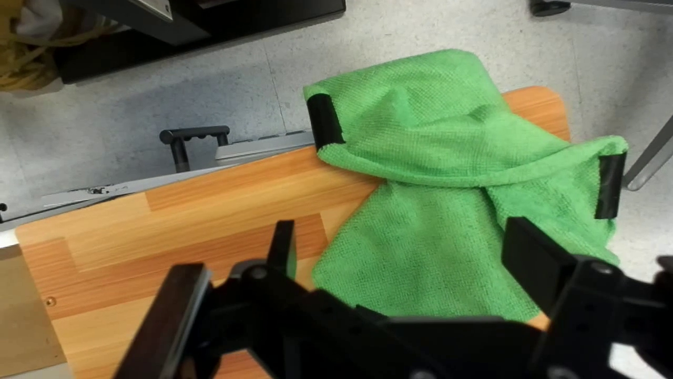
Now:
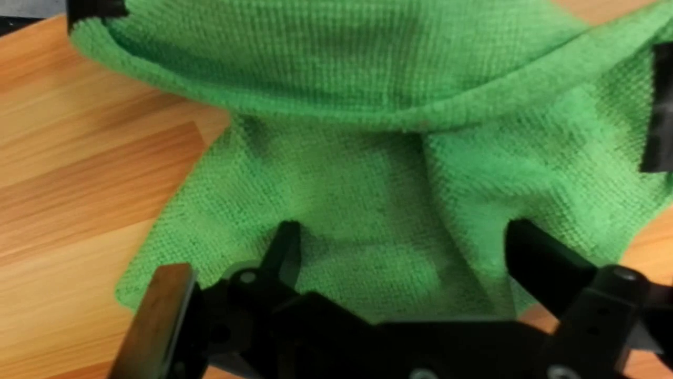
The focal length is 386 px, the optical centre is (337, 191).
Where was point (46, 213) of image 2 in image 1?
[225, 258]
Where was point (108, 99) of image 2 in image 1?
[276, 199]
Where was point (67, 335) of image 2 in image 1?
hidden
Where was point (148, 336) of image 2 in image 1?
on the gripper
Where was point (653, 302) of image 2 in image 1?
on the gripper
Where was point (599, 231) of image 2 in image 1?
hidden
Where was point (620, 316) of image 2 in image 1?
on the gripper
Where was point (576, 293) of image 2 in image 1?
on the gripper
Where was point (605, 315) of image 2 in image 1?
on the gripper
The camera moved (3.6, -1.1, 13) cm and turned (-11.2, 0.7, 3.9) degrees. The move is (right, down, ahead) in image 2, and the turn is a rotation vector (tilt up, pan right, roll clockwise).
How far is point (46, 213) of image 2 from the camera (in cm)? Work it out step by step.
In image 1: (225, 258)
Lens distortion: small
Without the rotation = (225, 258) rotated by (11.2, -0.7, -3.9) degrees = (224, 190)
Parallax in x = 224 - 46 = 178 px
Pixels from centre = 224 - 337 = -113 px
Depth = (focal length · move right - pixels from centre · move ahead) / parallax = (386 · 3.6 - (-113) · 13) / 178 = (1389.6 - (-1469)) / 178 = 2858.6 / 178 = 16.1 cm
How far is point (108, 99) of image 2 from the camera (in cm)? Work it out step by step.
In image 1: (276, 199)
Lens distortion: small
Without the rotation = (276, 199) rotated by (11.2, -0.7, -3.9) degrees = (268, 127)
Parallax in x = 268 - 108 = 160 px
Pixels from centre = 268 - 337 = -69 px
Depth = (focal length · move right - pixels from centre · move ahead) / parallax = (386 · 3.6 - (-69) · 13) / 160 = (1389.6 - (-897)) / 160 = 2286.6 / 160 = 14.3 cm
